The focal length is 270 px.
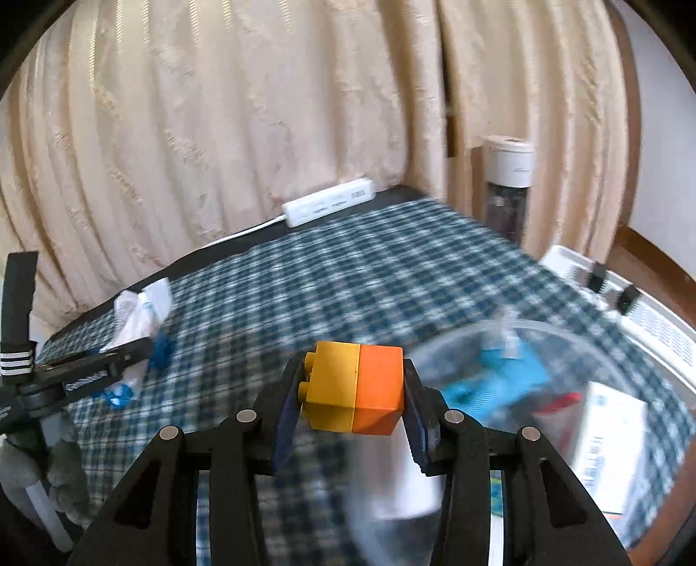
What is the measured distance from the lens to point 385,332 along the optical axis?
25.9 cm

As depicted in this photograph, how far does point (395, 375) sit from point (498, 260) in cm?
28.4

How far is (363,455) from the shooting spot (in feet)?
0.46

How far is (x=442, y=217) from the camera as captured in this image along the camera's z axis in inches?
16.76

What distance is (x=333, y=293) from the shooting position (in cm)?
32.1

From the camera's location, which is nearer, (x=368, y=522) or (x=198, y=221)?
(x=368, y=522)

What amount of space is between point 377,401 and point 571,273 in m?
0.59

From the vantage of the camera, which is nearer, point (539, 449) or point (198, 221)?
point (539, 449)

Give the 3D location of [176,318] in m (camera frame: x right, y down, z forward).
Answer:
(-0.263, 0.035, 0.350)

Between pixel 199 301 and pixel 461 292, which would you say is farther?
pixel 199 301

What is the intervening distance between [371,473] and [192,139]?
1.752 feet

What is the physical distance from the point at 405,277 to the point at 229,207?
14.87 inches

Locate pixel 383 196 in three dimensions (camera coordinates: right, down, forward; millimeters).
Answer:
(75, -212, 544)

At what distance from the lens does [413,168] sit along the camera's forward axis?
520mm

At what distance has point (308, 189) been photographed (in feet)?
1.68

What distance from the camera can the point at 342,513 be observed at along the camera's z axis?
139 millimetres

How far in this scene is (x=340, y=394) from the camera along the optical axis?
9.5cm

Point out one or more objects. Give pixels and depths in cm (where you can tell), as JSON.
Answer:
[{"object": "yellow-and-orange toy brick", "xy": [355, 399], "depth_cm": 9.4}, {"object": "white-capped appliance", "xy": [506, 186], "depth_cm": 47.4}, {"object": "clear plastic container", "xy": [543, 392]}, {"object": "white basket", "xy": [658, 331]}]
